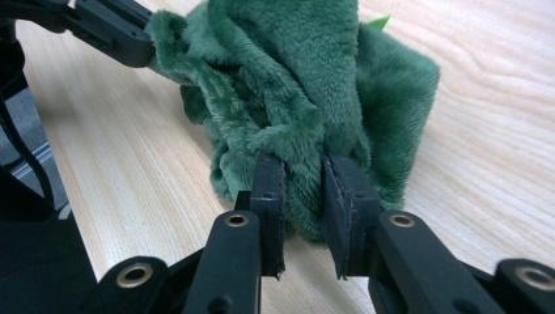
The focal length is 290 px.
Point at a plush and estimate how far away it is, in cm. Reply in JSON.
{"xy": [305, 87], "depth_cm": 9.8}
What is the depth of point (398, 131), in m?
0.120
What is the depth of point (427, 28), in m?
0.198
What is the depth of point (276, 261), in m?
0.074
